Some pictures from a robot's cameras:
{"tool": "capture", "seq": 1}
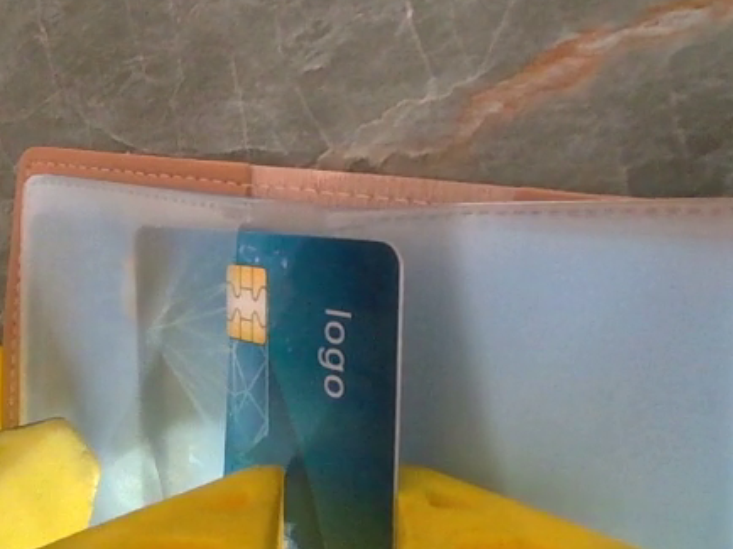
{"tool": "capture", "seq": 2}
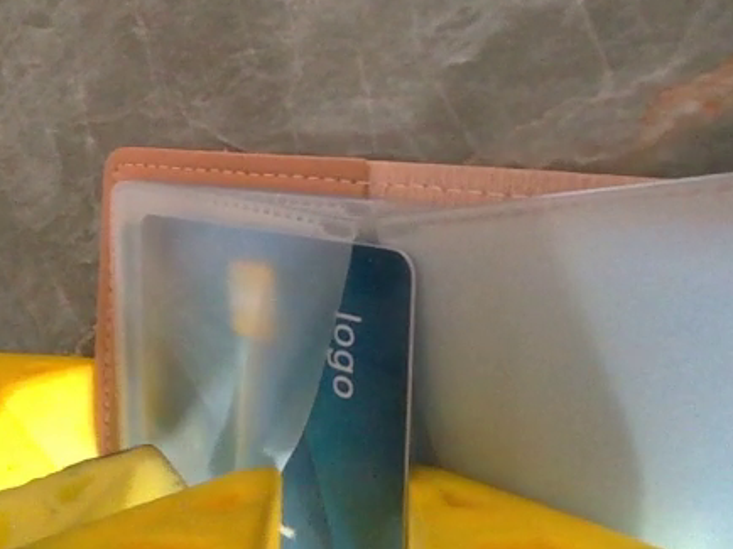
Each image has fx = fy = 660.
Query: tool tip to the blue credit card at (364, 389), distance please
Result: 17mm
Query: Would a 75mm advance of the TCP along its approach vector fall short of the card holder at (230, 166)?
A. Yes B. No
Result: B
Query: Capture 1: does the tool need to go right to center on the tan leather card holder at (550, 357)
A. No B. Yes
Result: B
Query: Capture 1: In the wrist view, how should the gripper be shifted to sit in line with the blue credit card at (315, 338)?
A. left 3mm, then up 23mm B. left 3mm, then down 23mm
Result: A
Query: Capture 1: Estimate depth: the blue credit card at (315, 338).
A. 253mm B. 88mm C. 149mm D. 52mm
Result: B
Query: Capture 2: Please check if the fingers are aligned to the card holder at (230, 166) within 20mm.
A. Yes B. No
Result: B
